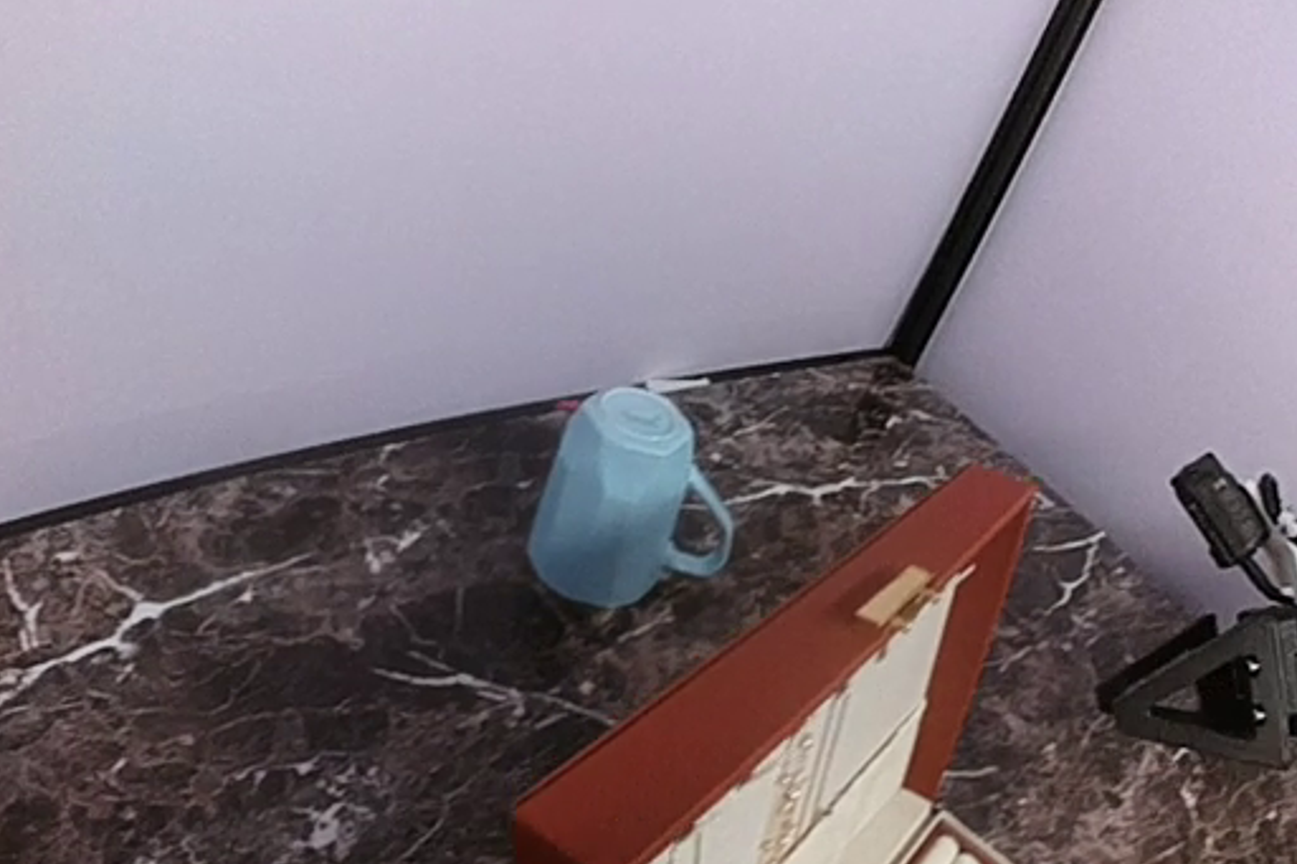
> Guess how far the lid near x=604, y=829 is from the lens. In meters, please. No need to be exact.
0.16 m
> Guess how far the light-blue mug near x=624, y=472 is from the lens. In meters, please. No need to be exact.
0.45 m
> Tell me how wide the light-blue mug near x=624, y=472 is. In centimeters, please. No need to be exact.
10 cm
